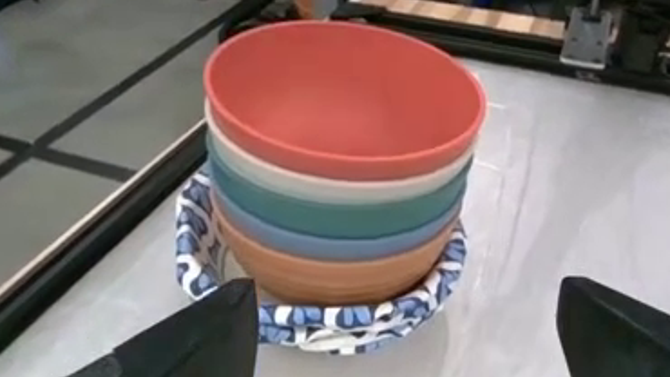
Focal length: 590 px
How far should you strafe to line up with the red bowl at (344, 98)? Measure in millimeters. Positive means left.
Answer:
+17
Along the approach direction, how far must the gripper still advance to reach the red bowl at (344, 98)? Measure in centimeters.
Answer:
27.8
